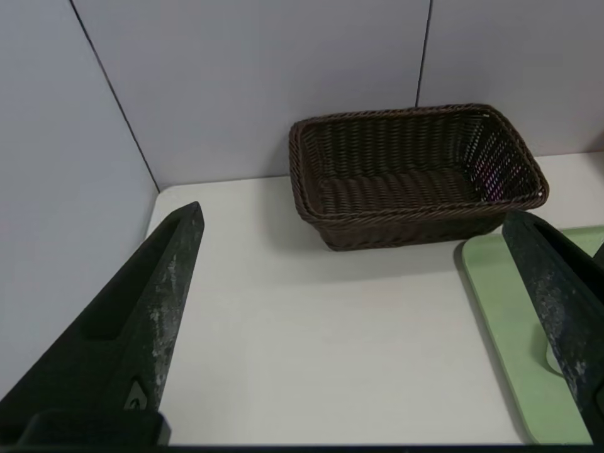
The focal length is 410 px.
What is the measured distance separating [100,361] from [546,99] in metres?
0.66

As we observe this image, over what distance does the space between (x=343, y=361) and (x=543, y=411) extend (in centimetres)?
20.4

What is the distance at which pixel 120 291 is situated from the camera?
88 mm

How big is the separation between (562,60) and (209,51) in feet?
1.50

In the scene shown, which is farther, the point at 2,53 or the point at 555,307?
the point at 2,53

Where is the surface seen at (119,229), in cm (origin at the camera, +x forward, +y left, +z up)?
(53.7, 23.7, -0.5)

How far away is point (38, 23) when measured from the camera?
400mm

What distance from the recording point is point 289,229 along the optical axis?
58.0 centimetres

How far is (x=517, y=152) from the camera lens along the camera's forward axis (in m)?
0.50

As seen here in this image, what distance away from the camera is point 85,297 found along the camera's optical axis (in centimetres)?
45.4

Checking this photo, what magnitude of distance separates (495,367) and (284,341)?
232 millimetres

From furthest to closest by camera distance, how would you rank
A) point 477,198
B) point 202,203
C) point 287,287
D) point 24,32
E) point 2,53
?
point 202,203 → point 477,198 → point 287,287 → point 24,32 → point 2,53

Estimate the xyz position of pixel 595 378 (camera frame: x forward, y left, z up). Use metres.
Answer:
(0.080, -0.061, -0.031)

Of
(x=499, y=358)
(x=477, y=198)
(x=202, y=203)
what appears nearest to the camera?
(x=499, y=358)

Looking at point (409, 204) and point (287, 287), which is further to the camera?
point (409, 204)

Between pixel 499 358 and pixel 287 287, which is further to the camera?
pixel 287 287

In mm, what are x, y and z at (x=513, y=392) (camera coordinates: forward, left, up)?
(397, -214, -168)

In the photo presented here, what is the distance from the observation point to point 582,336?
84 millimetres

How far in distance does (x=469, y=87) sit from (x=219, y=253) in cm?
41.1

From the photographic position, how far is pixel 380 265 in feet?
1.72

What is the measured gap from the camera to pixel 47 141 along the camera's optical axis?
1.328 ft

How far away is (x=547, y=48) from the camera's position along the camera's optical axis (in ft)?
1.66

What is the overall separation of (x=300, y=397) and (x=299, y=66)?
39.5cm
